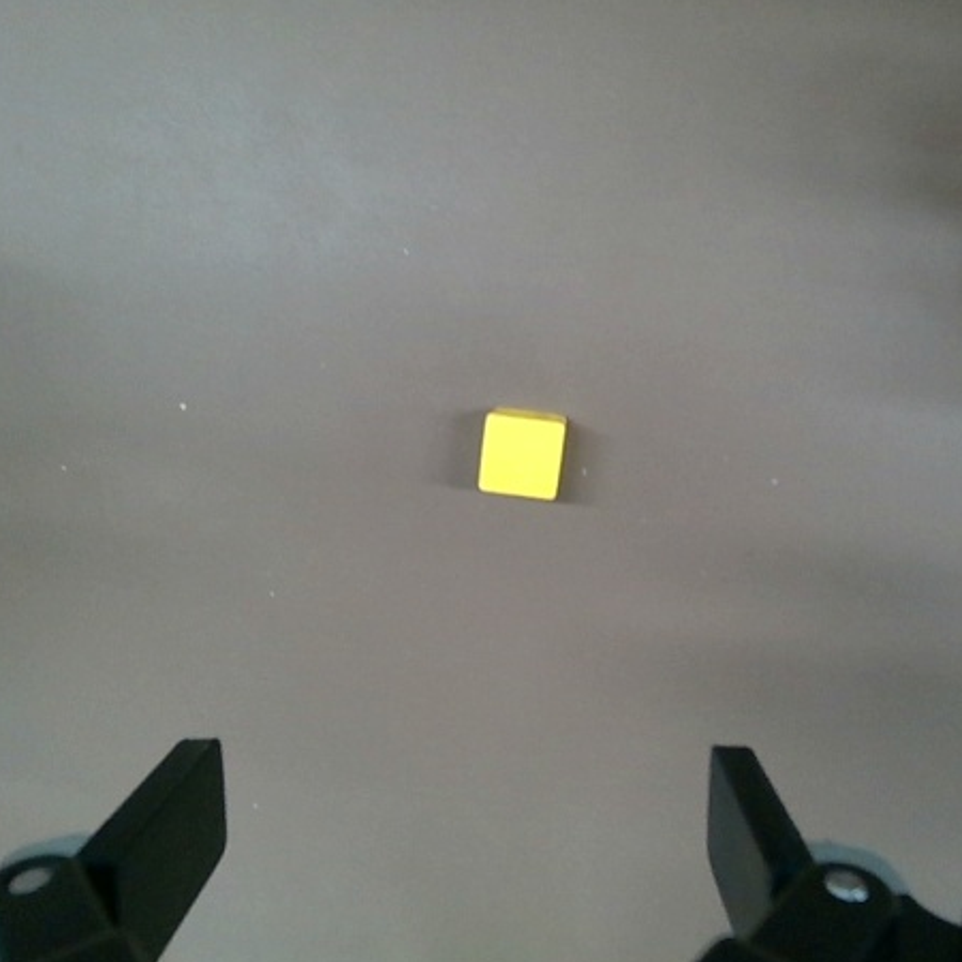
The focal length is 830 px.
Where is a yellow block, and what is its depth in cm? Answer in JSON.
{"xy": [520, 441], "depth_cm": 52.8}
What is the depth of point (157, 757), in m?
0.63
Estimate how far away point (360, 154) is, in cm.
54.2
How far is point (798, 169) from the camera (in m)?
0.53
